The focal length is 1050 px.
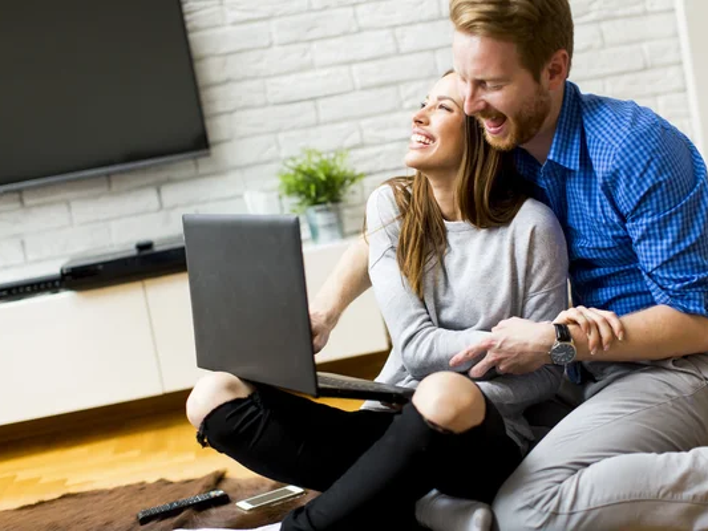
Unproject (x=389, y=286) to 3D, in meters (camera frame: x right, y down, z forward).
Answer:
(0.07, 0.04, 1.92)

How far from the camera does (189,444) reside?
122 inches

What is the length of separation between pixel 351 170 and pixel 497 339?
1.98 metres

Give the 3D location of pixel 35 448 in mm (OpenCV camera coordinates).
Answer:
(-1037, 594, 3422)

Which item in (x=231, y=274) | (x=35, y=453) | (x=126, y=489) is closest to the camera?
(x=231, y=274)

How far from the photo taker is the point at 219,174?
3632 mm

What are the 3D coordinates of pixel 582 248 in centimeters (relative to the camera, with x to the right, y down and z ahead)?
(41, -3, 188)

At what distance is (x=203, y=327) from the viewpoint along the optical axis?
1890 millimetres

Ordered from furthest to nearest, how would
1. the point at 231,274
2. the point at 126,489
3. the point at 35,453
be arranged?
the point at 35,453 → the point at 126,489 → the point at 231,274

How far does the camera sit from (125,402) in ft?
11.6

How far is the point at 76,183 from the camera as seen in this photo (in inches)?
142

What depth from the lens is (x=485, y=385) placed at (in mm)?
1805

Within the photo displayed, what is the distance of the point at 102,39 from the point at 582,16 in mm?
1630

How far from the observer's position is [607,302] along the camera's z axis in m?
1.87

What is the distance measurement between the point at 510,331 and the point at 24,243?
2.36 meters

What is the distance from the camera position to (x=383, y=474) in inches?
65.0

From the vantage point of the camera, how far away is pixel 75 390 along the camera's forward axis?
3.28 m

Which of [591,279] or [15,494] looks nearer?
[591,279]

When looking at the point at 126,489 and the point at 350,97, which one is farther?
the point at 350,97

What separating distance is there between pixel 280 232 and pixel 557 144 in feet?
1.73

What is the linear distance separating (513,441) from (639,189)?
0.48 metres

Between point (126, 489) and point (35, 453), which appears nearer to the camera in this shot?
point (126, 489)

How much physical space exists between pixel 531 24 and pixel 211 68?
200 centimetres
